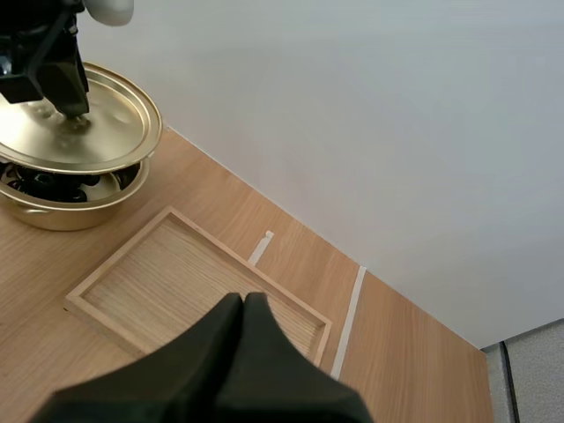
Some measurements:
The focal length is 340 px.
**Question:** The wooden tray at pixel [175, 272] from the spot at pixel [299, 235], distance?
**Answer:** About 21.3 centimetres.

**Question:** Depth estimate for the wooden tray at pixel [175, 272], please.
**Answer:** That's 39.9 centimetres.

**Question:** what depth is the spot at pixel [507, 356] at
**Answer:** About 56.0 centimetres.

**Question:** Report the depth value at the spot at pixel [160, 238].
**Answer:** Estimated at 41.6 centimetres.

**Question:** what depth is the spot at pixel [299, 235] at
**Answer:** 54.7 centimetres, roughly.

